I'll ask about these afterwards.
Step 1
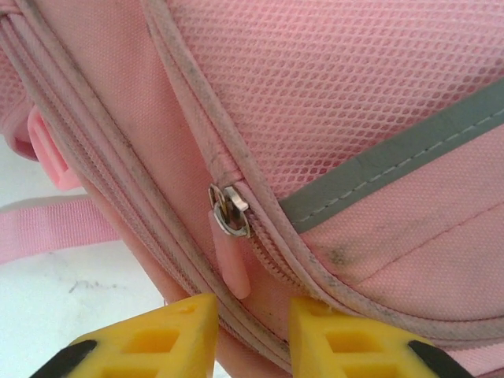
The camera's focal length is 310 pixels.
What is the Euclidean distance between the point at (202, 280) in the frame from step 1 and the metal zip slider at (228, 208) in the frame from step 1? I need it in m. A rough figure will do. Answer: 0.03 meters
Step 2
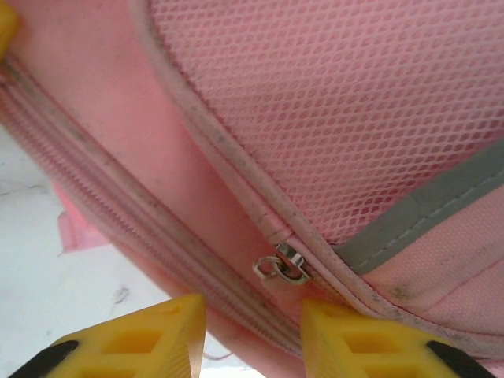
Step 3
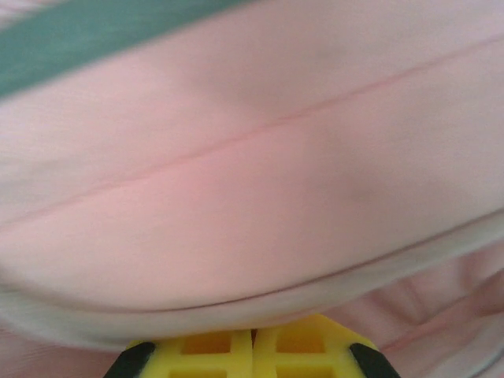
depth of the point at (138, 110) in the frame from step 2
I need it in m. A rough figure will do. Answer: It's about 0.09 meters away.
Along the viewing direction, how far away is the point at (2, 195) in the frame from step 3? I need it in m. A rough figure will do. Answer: It's about 0.06 meters away.
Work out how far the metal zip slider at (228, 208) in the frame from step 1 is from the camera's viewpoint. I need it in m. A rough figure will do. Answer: 0.08 meters or so.
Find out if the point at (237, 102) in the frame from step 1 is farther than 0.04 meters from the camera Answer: Yes.
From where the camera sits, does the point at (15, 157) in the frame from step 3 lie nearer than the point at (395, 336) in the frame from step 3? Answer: Yes.
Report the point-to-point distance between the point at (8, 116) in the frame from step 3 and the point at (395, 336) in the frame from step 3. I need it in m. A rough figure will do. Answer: Roughly 0.12 meters.
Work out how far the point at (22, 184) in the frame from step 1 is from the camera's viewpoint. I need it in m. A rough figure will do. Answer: Its depth is about 0.16 meters.
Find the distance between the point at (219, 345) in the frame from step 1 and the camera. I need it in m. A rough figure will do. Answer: The camera is 0.10 meters from the point at (219, 345) in the frame from step 1.
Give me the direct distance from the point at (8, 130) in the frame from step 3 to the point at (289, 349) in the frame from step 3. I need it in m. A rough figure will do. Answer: They're about 0.08 meters apart.
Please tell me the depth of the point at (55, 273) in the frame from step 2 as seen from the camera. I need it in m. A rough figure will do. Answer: 0.21 meters or so.
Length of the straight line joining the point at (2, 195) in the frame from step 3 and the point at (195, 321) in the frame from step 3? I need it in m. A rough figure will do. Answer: ~0.05 meters
